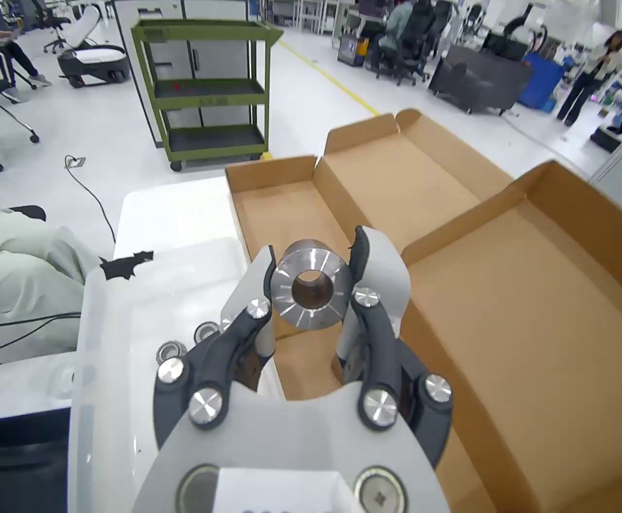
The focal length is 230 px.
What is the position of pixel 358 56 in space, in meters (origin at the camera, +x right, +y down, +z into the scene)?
(0.827, -2.775, 3.292)

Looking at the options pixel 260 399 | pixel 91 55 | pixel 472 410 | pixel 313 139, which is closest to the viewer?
pixel 260 399

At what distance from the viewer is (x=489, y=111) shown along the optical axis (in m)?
2.772

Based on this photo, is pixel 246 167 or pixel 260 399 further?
pixel 246 167

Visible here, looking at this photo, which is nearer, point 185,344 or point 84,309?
point 84,309

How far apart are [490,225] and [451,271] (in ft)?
0.268

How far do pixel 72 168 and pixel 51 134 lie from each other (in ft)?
2.073

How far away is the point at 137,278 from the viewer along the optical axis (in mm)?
321

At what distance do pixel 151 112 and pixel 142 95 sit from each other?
0.118 metres

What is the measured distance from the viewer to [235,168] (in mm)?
490

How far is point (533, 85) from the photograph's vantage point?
2.775 meters

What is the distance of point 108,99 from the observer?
2.087m

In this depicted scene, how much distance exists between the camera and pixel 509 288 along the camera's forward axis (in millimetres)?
264

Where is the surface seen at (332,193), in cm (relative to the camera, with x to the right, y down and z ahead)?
(6.3, -11.1, 50.1)

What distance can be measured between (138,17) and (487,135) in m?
3.049

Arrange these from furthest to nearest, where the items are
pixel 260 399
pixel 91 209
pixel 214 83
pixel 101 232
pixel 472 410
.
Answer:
pixel 214 83 → pixel 91 209 → pixel 101 232 → pixel 472 410 → pixel 260 399

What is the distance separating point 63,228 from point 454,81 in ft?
11.879

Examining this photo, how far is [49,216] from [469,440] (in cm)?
183.3

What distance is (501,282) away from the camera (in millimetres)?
271

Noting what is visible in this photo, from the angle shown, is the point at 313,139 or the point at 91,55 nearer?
the point at 313,139

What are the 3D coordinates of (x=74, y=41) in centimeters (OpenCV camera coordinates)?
(-230.5, -205.5, 206.7)

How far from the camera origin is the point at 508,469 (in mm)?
207

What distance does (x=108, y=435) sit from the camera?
0.256 metres
